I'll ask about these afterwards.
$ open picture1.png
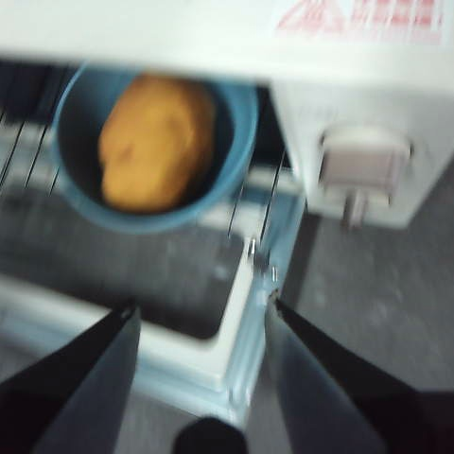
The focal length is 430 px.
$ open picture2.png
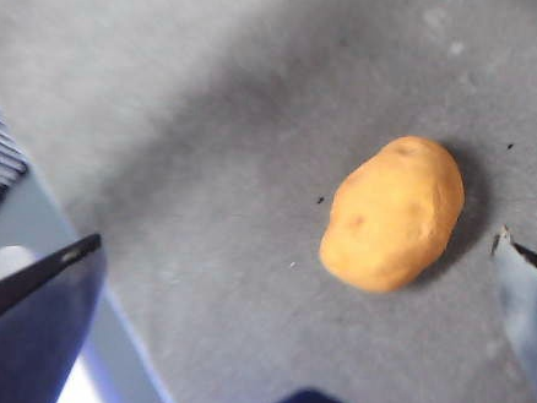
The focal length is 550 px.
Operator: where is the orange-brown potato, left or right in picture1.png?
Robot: left
